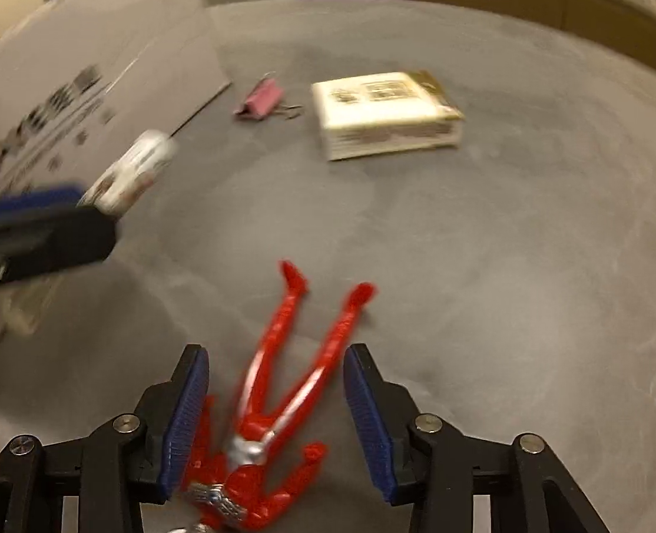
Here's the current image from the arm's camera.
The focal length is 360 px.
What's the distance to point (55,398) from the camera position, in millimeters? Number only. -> 126
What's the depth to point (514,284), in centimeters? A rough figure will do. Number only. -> 14
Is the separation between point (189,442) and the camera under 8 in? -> Yes
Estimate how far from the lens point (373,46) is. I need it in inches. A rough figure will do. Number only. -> 11
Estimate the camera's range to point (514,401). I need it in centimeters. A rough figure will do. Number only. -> 12
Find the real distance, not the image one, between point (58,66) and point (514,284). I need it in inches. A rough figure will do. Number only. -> 9
